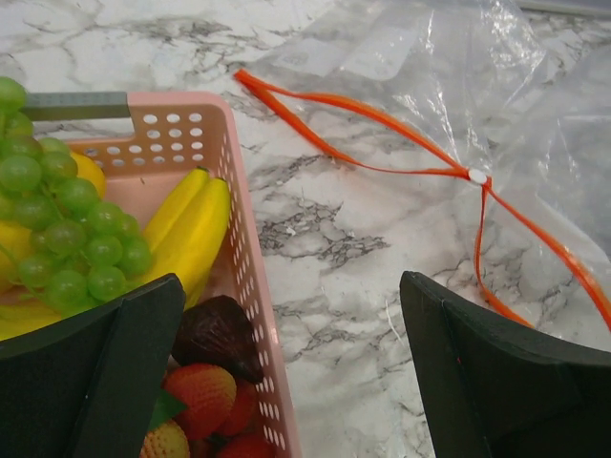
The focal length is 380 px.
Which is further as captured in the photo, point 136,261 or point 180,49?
point 180,49

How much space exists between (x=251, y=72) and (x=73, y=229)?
0.822ft

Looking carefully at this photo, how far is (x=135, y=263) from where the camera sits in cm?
21.8

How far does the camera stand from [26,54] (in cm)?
32.2

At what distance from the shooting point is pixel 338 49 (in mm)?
416

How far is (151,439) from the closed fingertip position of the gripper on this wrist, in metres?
0.089

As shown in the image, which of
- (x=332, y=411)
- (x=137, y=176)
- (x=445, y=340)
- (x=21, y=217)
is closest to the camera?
(x=445, y=340)

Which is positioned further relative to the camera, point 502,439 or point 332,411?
point 332,411

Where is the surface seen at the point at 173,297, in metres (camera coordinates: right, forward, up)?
(-0.050, 0.137, -0.023)

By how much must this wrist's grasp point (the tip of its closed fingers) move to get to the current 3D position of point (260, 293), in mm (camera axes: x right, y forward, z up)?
(-20, 62, -15)

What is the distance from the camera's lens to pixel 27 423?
6.6cm

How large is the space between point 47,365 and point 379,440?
0.870 feet

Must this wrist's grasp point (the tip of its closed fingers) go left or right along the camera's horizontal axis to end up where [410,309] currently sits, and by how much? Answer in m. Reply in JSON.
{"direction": "right", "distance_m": 0.044}

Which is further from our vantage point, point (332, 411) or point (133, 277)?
point (332, 411)

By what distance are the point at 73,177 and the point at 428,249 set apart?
28.6 centimetres

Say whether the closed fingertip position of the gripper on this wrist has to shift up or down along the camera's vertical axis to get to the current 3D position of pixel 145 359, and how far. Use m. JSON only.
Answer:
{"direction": "down", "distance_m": 0.020}

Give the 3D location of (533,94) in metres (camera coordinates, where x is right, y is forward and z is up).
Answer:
(0.287, 0.474, 0.178)

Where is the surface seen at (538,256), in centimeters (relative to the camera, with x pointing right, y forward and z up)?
(23.5, 38.0, -2.3)

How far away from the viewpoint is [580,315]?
0.366 metres

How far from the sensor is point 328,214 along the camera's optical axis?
1.107ft

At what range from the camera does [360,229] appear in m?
0.340

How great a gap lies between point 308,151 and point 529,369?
0.313 metres

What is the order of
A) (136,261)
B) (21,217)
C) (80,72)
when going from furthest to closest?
(80,72) > (136,261) > (21,217)

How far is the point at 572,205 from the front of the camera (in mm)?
418

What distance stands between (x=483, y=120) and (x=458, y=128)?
0.040 meters

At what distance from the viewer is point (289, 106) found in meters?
0.371

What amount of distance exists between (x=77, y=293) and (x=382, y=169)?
280 millimetres
